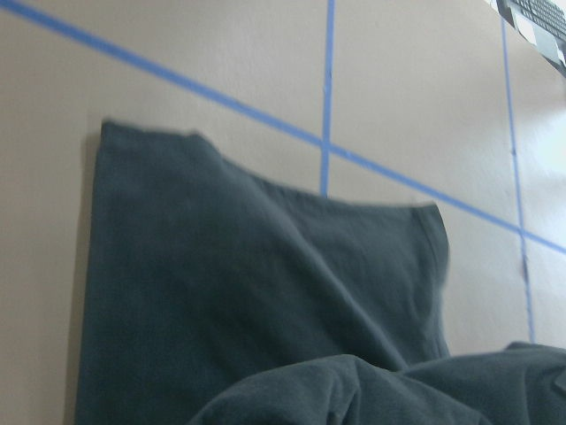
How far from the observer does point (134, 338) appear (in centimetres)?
26.2

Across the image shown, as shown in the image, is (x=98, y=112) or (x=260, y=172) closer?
(x=98, y=112)

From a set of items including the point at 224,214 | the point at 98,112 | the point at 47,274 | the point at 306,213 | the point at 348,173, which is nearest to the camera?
the point at 47,274

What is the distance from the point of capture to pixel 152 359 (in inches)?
10.48

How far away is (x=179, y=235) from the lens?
0.291m

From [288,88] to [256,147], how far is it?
0.257 feet

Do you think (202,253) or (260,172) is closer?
(202,253)

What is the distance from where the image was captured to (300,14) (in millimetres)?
423

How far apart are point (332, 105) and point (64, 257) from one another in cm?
28.8

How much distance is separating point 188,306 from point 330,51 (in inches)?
12.05

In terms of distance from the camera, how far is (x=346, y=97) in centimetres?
44.0

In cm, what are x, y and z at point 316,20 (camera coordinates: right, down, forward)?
(3.5, -20.6, 43.6)

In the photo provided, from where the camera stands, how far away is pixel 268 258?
33.2cm

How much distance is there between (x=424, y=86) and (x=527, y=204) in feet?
0.906

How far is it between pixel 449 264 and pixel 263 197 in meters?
0.272

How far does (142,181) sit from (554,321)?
2.112 ft

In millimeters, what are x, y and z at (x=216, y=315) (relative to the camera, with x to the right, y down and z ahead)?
(-48, 73, 297)

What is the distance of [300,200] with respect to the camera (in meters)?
0.361

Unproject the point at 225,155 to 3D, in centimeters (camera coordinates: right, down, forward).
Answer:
(-4.7, -4.8, 33.5)

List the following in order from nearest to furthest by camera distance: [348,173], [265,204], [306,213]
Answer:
[265,204] → [306,213] → [348,173]

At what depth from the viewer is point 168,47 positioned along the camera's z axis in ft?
1.062

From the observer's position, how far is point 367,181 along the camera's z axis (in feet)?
1.419

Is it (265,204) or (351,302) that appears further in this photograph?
(351,302)
